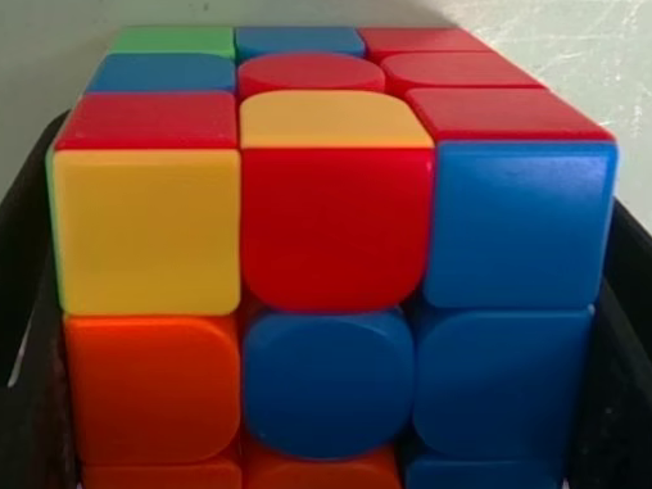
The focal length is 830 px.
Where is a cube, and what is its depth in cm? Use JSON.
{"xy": [326, 298], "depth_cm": 9.0}
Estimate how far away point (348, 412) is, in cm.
9.5
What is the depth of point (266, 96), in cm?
9.9
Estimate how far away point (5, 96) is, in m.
0.133
